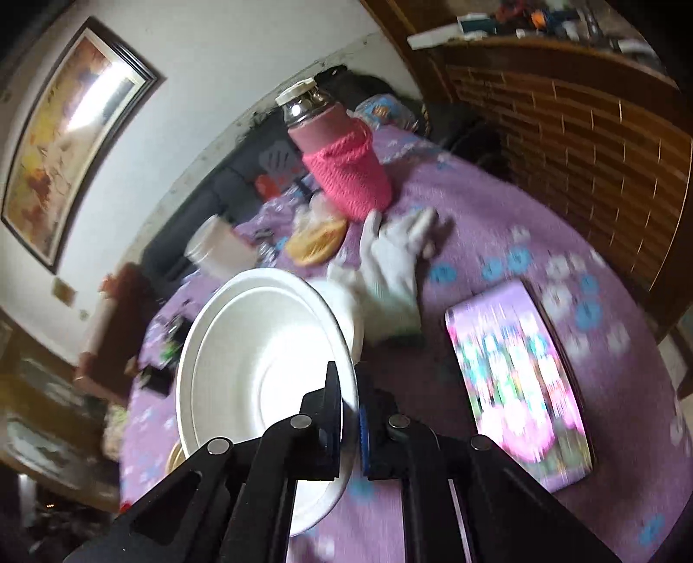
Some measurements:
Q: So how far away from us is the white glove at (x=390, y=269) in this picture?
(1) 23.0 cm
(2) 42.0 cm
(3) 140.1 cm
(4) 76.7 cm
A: (1) 23.0 cm
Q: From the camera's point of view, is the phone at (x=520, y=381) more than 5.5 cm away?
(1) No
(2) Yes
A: (2) Yes
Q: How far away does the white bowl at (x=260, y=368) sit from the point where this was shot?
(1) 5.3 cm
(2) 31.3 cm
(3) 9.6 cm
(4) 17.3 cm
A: (4) 17.3 cm
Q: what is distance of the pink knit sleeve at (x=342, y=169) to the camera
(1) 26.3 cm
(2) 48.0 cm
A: (1) 26.3 cm
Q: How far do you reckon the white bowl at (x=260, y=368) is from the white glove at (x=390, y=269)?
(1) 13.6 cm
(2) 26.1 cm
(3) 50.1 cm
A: (1) 13.6 cm
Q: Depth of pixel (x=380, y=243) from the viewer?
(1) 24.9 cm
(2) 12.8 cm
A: (1) 24.9 cm
